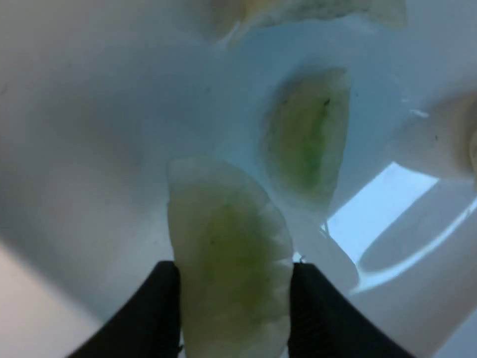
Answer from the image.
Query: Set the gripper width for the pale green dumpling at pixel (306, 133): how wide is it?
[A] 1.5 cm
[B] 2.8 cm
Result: [B] 2.8 cm
